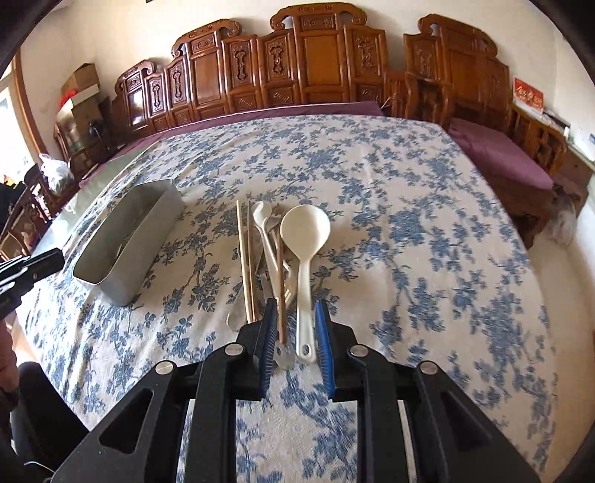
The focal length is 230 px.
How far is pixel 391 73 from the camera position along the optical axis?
70.9 centimetres

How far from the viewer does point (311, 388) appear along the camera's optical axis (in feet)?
0.54

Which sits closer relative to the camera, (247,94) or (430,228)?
(430,228)

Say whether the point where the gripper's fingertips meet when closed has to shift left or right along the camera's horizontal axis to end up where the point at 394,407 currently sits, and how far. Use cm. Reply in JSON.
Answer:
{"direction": "right", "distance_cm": 2.6}

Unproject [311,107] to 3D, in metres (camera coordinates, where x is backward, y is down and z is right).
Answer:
(-0.984, -0.720, 0.075)

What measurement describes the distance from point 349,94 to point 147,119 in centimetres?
146.2

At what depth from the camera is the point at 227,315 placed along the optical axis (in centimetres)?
21.6

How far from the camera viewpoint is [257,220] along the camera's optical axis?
27.0cm

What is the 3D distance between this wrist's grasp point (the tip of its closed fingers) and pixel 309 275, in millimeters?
86

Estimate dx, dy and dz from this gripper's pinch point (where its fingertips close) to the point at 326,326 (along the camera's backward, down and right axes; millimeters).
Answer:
(35, -4, 12)

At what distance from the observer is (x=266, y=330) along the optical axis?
0.09m

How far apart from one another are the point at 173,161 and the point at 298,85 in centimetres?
90.0

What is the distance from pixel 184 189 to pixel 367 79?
3.624ft

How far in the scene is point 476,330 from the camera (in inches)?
6.47

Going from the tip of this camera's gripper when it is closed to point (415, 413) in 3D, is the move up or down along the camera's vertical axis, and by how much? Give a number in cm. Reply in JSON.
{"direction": "down", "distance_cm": 1.6}

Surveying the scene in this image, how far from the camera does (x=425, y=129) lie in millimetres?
472

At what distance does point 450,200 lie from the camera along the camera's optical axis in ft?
0.94

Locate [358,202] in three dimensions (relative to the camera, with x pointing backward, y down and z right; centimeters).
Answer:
(-30.1, -6.6, 8.5)

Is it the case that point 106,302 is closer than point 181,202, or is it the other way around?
point 106,302

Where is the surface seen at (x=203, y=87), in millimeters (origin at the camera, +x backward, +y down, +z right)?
(-1083, -1029, -579)

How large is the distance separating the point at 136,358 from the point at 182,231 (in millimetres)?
193

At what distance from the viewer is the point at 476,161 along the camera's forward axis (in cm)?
55.8

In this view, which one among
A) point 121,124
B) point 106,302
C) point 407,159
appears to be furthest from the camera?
point 121,124

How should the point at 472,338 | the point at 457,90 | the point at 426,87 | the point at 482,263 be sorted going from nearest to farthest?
the point at 472,338 → the point at 482,263 → the point at 426,87 → the point at 457,90

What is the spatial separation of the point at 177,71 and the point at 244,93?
0.57m

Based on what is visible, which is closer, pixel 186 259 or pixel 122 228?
pixel 186 259

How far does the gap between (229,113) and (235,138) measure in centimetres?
90.2
